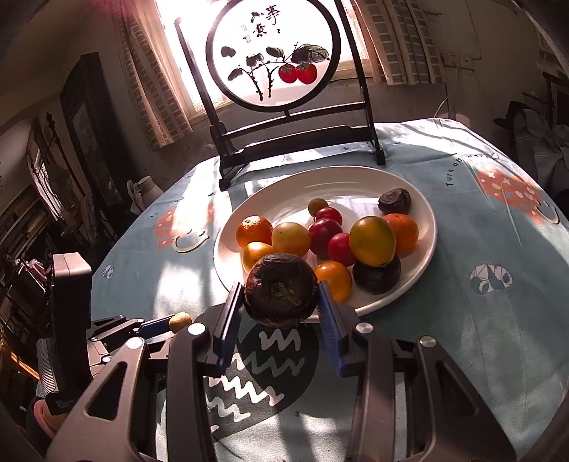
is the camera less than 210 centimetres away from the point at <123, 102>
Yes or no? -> yes
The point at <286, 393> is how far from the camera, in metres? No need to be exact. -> 0.14 metres, roughly.
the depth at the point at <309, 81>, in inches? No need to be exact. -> 14 inches from the camera.
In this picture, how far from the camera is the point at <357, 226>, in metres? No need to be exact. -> It's about 0.17 metres away.
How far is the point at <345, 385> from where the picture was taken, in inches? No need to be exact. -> Maybe 5 inches.
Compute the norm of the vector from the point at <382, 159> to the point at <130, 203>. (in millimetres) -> About 1602 millimetres, straight-line.
